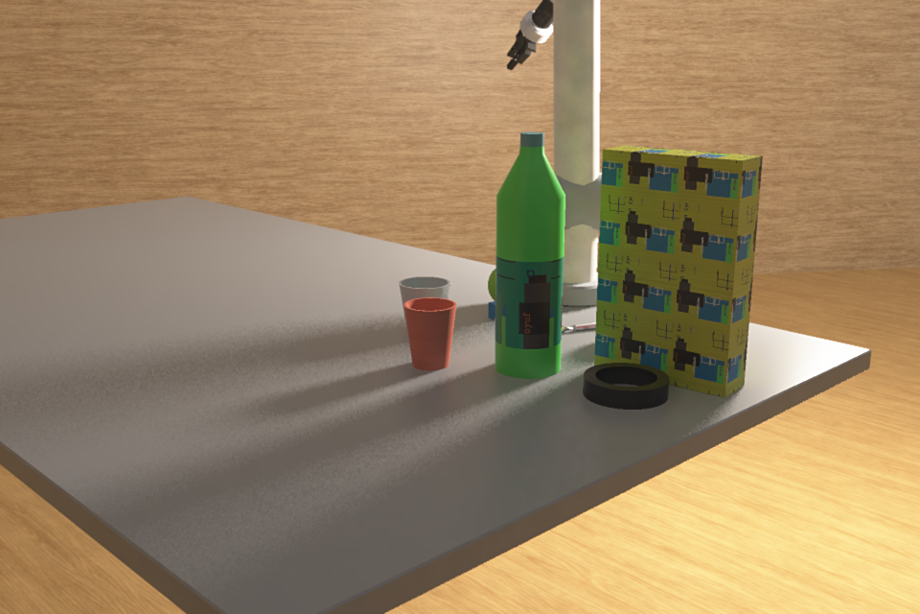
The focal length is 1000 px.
Operator: how far between the bottle at <529, 266> and the cup at <430, 331>
A) 0.16 m
B) 0.33 m
Robot: A)
Operator: I want to know how far the cup at <430, 331> is from the camera.
A) 0.80 m
B) 0.49 m
C) 1.30 m
Robot: C)
Operator: Estimate the true distance between point <656, 340> and the box at <678, 263>.
A) 0.11 m
B) 0.16 m
Robot: A)
Operator: What depth would a depth sensor at the camera report for the bottle at <529, 266>?
A) 2.14 m
B) 1.25 m
Robot: B)
Operator: Between point <648, 489> and the box at <678, 263>, which is further from where the shot was taken?
A) point <648, 489>
B) the box at <678, 263>
Robot: A)
Operator: How far away from the viewer does point <656, 340> sit?
A) 0.58 m
B) 0.86 m
C) 0.39 m
D) 1.27 m
Robot: D)
Operator: How far off is point <739, 340> from whoever took this picture?
A) 1.87 m
B) 2.86 m
C) 1.23 m
D) 0.81 m
Robot: C)
